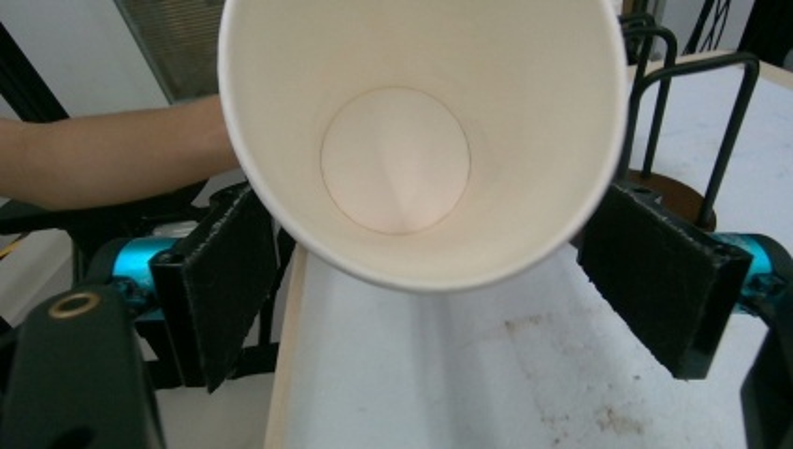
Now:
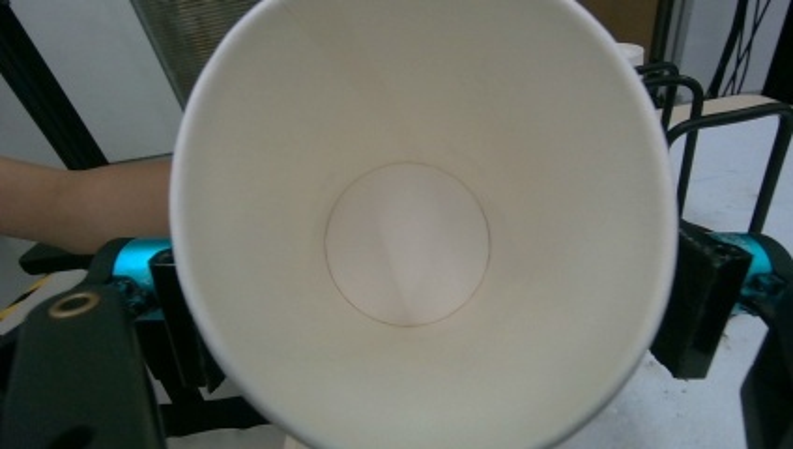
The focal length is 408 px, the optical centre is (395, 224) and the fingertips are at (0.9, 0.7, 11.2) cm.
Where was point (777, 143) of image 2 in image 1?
[740, 92]
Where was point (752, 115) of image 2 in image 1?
[720, 64]
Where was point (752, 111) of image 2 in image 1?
[720, 60]
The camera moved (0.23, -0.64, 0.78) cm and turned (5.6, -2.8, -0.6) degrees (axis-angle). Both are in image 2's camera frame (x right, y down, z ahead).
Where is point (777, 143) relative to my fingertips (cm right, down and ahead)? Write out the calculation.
Same point in image 1: (740, 92)
Lens distortion: small, but the parallax is too slight for a reliable depth
Estimated depth ≈ 21.7 cm
Right of the camera ≈ 20.5 cm
Down from the camera ≈ -4.3 cm
From the fingertips = (right, down, depth) - fingertips = (20.5, -4.3, 21.7) - (0.9, 0.7, 11.2) = (19.6, -5.0, 10.5) cm
Between the fingers? no
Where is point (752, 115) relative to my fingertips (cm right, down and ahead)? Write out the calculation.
Same point in image 1: (720, 64)
Lens distortion: small
Corrected for the turn = (720, 64) rotated by (-5.6, 2.8, 0.6) degrees = (744, 106)
Shift in y = 106 - 115 = -9 px, too small to triangulate
Estimated depth ≈ 19.9 cm
Right of the camera ≈ 17.6 cm
Down from the camera ≈ -5.4 cm
From the fingertips = (right, down, depth) - fingertips = (17.6, -5.4, 19.9) - (0.9, 0.7, 11.2) = (16.7, -6.1, 8.7) cm
Between the fingers? no
